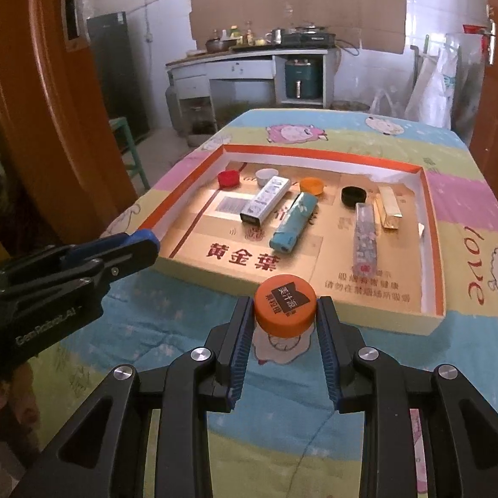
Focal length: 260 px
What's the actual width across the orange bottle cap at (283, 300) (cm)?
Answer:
2.8 centimetres or so.
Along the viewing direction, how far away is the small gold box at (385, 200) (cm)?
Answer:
The camera is 27.7 centimetres from the small gold box at (385, 200).
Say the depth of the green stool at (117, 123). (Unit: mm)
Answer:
It's about 1217 millimetres away.
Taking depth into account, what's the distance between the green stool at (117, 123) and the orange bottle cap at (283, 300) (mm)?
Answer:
My estimate is 1637 millimetres.
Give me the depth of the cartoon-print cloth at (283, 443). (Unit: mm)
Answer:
Close to 136 millimetres.
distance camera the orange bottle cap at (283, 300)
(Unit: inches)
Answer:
That's 4.7 inches.
